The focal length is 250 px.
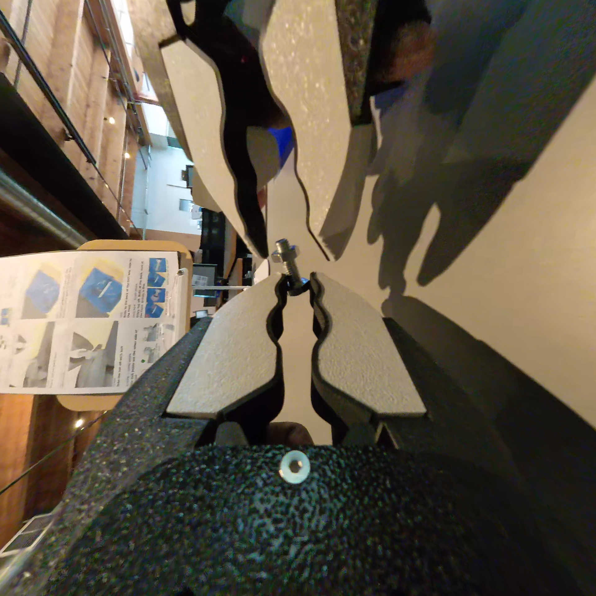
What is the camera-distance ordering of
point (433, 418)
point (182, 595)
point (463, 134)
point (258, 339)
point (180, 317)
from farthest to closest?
point (180, 317)
point (463, 134)
point (258, 339)
point (433, 418)
point (182, 595)

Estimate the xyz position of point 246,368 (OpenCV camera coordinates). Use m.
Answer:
(-0.015, 0.021, 0.075)

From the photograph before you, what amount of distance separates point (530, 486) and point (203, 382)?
4.50 inches

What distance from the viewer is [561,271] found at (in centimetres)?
8.0

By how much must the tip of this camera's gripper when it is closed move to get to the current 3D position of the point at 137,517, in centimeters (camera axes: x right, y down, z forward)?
(-2.7, 4.8, -10.1)

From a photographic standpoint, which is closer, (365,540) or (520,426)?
(365,540)

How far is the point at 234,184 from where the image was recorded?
11.4 centimetres

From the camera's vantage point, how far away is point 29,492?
3.582 metres

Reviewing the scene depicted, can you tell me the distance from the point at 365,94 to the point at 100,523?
4.67 inches

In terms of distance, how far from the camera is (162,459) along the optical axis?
5.4 cm

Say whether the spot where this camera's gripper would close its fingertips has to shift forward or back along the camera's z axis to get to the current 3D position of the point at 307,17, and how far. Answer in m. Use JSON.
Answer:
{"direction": "back", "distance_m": 0.073}

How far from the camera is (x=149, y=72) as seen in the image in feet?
0.347

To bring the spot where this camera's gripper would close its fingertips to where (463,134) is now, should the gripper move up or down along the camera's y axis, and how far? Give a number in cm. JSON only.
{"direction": "up", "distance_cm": 6.5}

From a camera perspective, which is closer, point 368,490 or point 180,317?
point 368,490

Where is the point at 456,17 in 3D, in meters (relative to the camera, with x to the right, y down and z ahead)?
(0.076, -0.134, 0.119)

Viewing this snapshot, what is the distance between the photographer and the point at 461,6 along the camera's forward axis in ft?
0.385

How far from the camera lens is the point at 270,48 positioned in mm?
80

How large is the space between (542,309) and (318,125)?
0.098 metres

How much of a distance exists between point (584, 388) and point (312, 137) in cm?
11.5

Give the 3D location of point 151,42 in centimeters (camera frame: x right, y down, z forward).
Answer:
(-5.7, -10.1, 9.8)

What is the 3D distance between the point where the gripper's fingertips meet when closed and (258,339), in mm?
64

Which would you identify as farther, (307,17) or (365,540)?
(307,17)

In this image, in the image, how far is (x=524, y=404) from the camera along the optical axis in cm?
8.8

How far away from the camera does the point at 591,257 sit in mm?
74

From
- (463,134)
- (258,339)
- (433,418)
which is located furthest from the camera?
(463,134)

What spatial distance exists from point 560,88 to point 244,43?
4.60 inches

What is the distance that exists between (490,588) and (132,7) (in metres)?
0.187
